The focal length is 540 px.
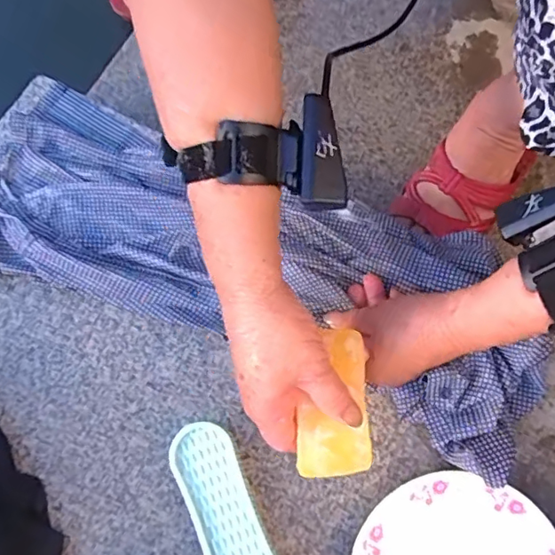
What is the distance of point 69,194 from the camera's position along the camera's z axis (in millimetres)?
534

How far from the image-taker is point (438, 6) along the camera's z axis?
68.5 cm

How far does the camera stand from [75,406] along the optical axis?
0.488 metres

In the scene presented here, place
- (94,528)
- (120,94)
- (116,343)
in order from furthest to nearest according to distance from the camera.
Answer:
(120,94), (116,343), (94,528)

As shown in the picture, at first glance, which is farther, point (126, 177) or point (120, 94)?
point (120, 94)

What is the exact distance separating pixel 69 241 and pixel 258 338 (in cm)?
26.1

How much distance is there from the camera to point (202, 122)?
1.049ft

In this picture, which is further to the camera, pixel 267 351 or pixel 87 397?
pixel 87 397

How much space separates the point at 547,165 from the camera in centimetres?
60.7

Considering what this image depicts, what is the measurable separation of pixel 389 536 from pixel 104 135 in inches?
18.13

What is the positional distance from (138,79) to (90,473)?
1.503 feet

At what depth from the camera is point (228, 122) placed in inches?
12.72

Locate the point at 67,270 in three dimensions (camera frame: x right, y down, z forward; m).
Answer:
(-0.188, -0.005, 0.511)

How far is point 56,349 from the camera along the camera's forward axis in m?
0.505

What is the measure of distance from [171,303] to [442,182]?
0.296 metres

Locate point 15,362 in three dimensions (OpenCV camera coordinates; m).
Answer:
(-0.232, 0.077, 0.505)

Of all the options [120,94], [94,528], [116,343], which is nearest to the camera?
[94,528]

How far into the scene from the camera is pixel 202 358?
492mm

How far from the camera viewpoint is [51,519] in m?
0.457

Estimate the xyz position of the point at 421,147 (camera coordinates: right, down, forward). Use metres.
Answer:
(0.168, -0.150, 0.627)

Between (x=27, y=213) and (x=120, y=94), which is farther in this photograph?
(x=120, y=94)

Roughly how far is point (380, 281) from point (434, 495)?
0.602 ft

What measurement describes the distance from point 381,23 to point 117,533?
63.5cm
